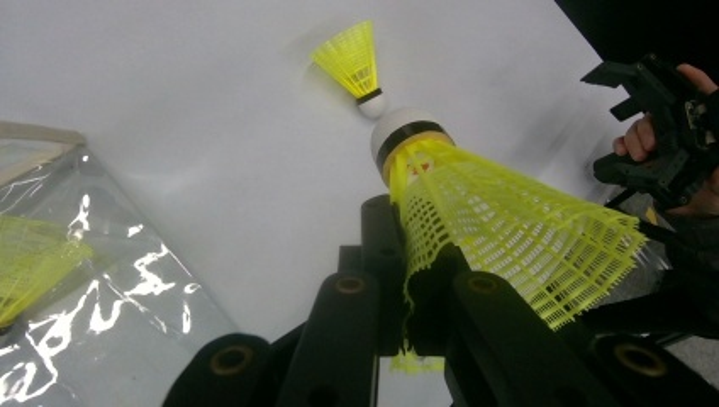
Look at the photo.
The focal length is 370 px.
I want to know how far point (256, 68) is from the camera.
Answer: 13.2 in, roughly.
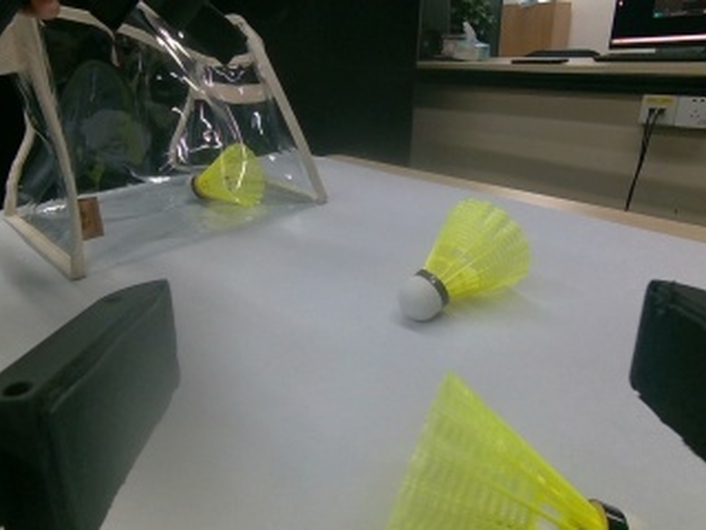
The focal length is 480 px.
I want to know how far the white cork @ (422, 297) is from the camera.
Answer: 10.9 in, roughly.
